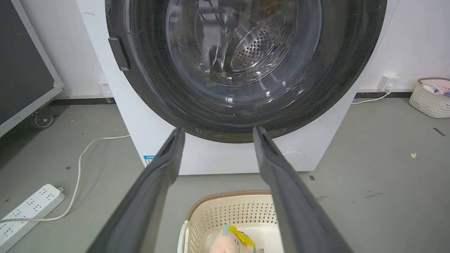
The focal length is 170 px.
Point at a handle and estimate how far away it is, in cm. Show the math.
Pixel: (119, 53)
Edge pixels: (114, 37), (126, 70)
Apparent size = sqrt((126 - 114)^2 + (70 - 37)^2) = 35 px
Physical size ≈ 6.0 cm
Depth = focal length * physical size / apparent size = 170 * 6.0 / 35 = 29.1 cm
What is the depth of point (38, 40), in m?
0.78
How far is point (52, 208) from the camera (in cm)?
55.3
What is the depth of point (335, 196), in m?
0.58
